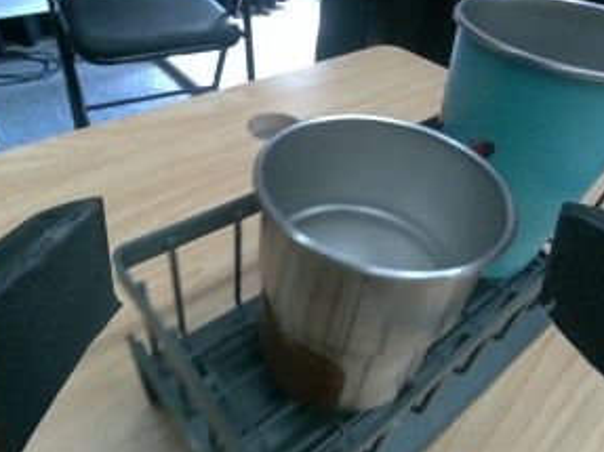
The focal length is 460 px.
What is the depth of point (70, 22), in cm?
96.6
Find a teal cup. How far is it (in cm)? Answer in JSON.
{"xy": [567, 68], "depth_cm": 13.9}
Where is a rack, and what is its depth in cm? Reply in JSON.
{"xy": [211, 368], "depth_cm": 18.3}
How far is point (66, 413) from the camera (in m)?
0.204
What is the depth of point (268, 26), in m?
2.168
